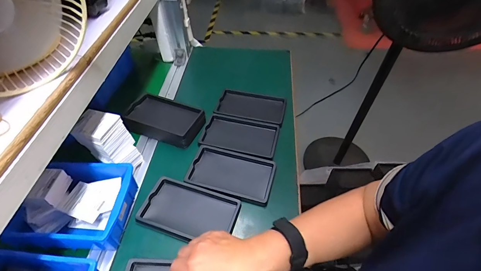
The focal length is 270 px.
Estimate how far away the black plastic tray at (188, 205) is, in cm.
46.9
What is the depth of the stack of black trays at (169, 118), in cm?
59.9
